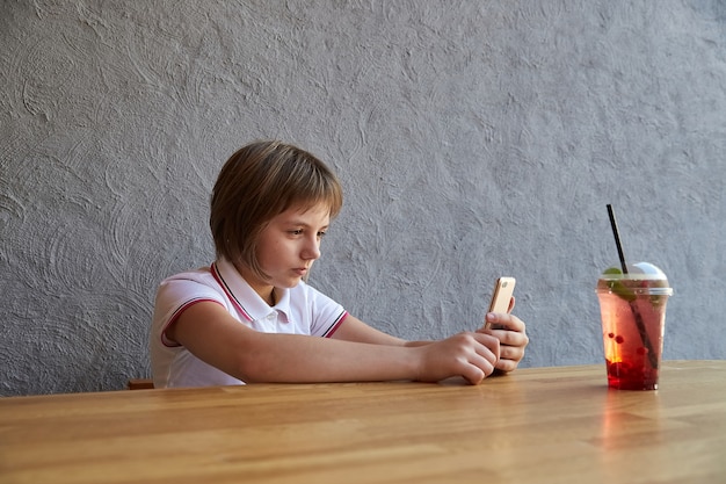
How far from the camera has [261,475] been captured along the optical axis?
0.58 metres

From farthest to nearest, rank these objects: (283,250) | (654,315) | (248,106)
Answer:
1. (248,106)
2. (283,250)
3. (654,315)

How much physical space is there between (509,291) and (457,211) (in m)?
0.91

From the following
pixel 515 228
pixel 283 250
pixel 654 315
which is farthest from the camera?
pixel 515 228

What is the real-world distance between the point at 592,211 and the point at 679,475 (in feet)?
6.50

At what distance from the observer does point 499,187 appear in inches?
93.0

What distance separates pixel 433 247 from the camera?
226cm

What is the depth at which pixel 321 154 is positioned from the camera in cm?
211

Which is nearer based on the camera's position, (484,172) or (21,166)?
(21,166)

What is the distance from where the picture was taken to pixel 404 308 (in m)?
2.21

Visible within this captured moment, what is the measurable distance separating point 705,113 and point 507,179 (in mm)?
830

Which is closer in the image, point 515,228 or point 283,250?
point 283,250

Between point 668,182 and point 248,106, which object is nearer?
point 248,106

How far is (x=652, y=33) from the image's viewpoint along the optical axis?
104 inches

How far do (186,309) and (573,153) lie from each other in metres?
1.50

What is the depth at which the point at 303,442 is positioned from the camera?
700 mm

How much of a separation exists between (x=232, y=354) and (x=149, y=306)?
679mm

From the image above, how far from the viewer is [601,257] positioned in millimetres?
2527

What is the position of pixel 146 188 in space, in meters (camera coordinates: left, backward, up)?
(0.50, -1.88, 0.12)

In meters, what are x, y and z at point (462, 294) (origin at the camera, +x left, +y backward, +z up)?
(-0.28, -2.29, -0.15)

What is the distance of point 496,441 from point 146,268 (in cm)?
132

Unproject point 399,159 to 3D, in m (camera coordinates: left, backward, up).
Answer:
(-0.10, -2.21, 0.22)

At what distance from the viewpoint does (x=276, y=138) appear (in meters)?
2.04
